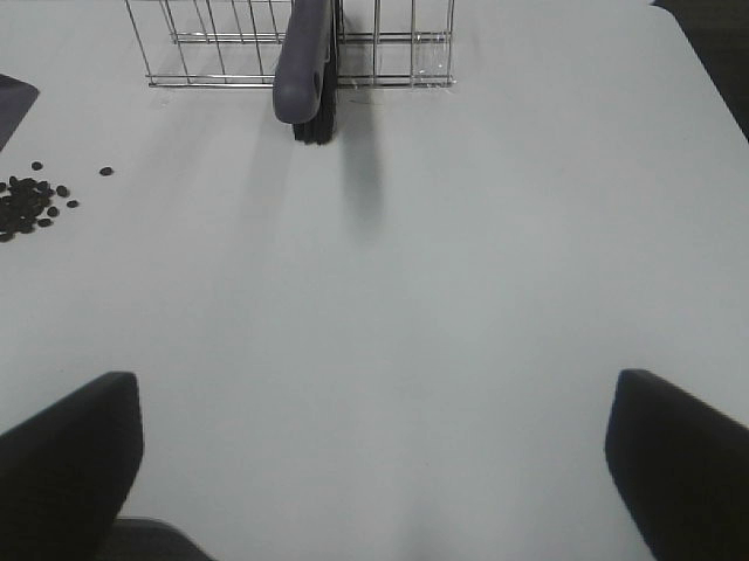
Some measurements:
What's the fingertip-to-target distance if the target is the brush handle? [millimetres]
The fingertips are 270 millimeters from the brush handle.
